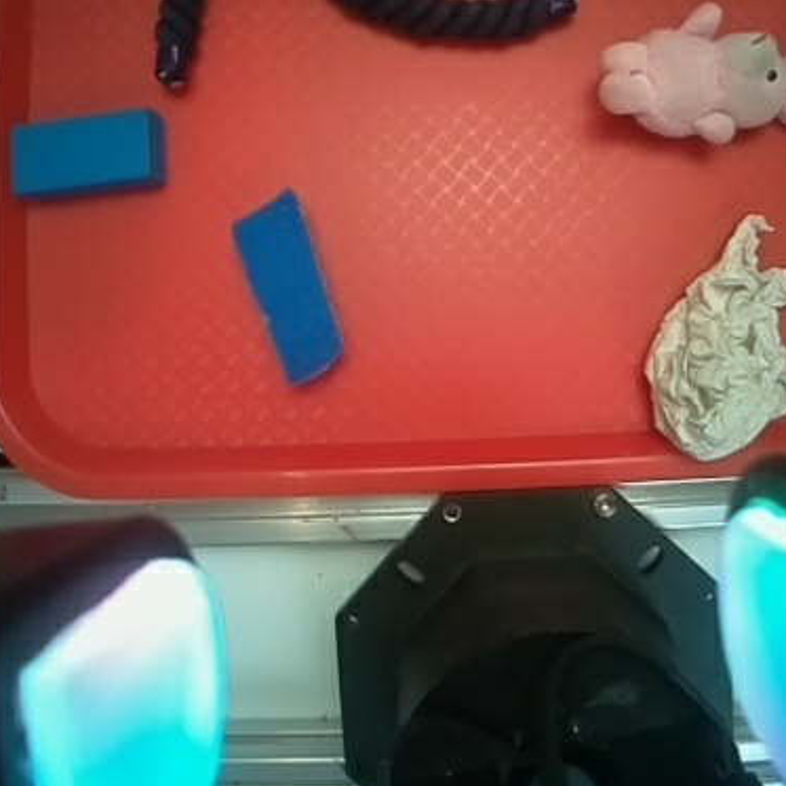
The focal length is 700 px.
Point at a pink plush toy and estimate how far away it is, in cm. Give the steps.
Location: (719, 81)
Endpoints: (714, 4), (729, 140)
Apparent size = sqrt((729 - 714)**2 + (140 - 4)**2) = 137 px
Physical size ~ 5.3 cm
Distance = focal length * physical size / apparent size = 700 * 5.3 / 137 = 27.1 cm
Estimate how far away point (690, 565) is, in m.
0.272
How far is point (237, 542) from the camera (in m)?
0.279
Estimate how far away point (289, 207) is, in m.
0.280
